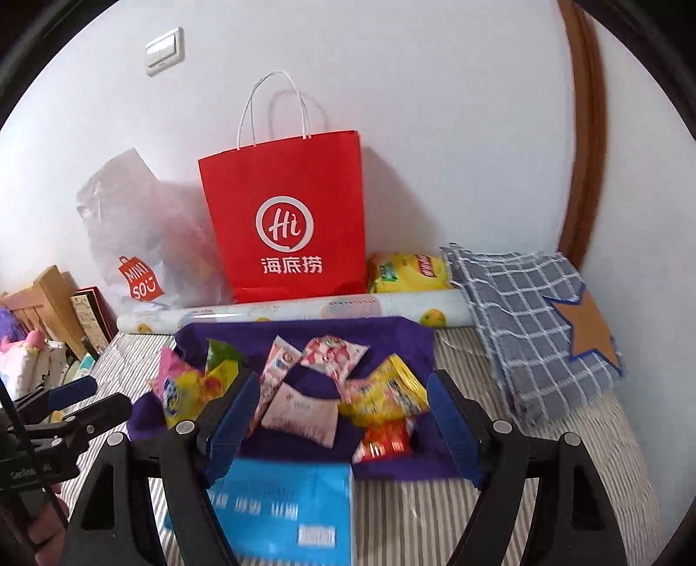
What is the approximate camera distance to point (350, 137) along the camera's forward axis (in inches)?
10.72

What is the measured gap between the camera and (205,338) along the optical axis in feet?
1.212

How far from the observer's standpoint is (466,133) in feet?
1.148

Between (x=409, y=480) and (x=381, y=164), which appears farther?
(x=381, y=164)

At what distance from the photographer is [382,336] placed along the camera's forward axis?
14.01 inches

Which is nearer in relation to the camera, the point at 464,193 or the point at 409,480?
the point at 409,480

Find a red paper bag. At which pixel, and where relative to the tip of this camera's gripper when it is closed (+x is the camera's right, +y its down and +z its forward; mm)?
[291, 218], offset (-71, -151, 218)

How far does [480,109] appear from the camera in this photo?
318 millimetres

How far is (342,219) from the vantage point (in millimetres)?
343

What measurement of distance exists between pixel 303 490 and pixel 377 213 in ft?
1.393

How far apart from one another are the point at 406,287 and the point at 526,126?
0.387 metres

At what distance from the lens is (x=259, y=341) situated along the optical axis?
36.8cm

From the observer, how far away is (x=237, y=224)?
0.356m

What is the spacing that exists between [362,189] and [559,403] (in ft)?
1.180

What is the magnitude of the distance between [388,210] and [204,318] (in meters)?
0.355

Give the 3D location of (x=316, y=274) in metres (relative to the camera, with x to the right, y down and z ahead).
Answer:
(-0.041, -0.041, 0.396)

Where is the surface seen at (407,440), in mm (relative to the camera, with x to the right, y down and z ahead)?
(55, 118, 202)

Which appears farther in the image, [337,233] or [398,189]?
[398,189]

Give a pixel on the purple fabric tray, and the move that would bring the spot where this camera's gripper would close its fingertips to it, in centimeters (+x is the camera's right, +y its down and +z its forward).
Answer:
[304,331], offset (-5.4, 0.3, 23.6)
